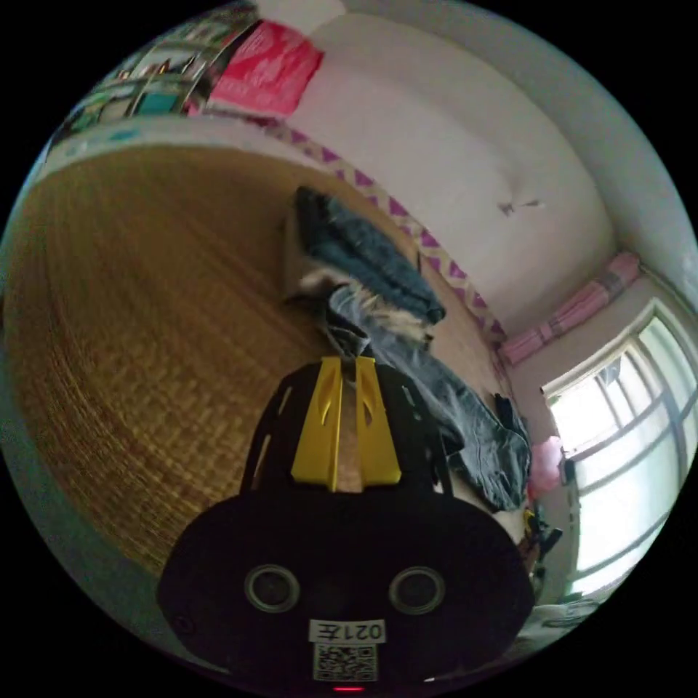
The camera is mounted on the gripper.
please estimate depth for the spot at (412, 467)
Report lengths in cm.
6.3
how far is the spot at (522, 355) from the spot at (370, 431) in real life
Report lengths in cm.
256.9
Need to know if the spot at (342, 307) is further from the camera than the spot at (522, 355). Answer yes or no.
No.
Camera-to-spot at (352, 470) range? Report lengths in cm.
22.4
Would you say the spot at (370, 431) sits under 11cm away from the camera? Answer yes or no.
Yes.
